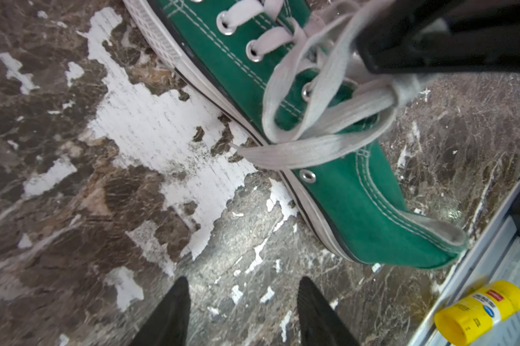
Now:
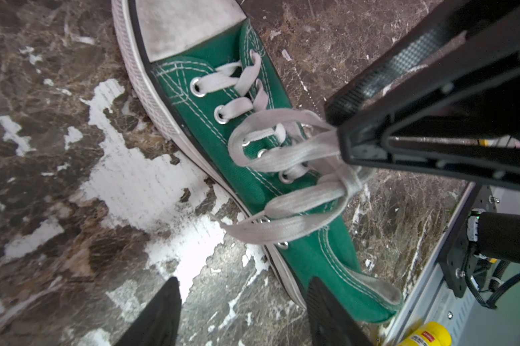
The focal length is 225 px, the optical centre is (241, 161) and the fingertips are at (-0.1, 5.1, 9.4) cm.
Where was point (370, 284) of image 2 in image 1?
[423, 223]
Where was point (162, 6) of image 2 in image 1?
out of view
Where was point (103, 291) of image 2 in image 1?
[122, 230]
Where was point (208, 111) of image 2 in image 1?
[209, 19]
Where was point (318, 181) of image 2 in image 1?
[354, 93]
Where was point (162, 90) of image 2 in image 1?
[155, 1]
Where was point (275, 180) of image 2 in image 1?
[297, 99]
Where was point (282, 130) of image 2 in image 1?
[302, 34]
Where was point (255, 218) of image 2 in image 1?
[277, 142]
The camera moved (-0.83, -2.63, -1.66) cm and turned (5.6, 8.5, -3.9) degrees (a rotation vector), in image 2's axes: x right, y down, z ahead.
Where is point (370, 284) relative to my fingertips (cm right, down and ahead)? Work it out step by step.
Same point in image 1: (423, 223)
Lens distortion: small, but non-square pixels can throw off triangulation
Depth ≈ 15.3 cm
Right of the camera ≈ 8.8 cm
Down from the camera ≈ 7.9 cm
Offset = (right, down, depth) − fingertips = (8.8, 7.9, 15.3) − (-0.1, 5.1, 9.4) = (8.9, 2.8, 5.9) cm
Between the fingers? no
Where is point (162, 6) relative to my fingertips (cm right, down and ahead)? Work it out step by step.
Same point in image 1: out of view, so can't triangulate
Depth ≈ 11.1 cm
Right of the camera ≈ -3.9 cm
Down from the camera ≈ -7.2 cm
Offset = (right, down, depth) − fingertips = (-3.9, -7.2, 11.1) − (-0.1, 5.1, 9.4) = (-3.8, -12.3, 1.7) cm
Between the fingers? no
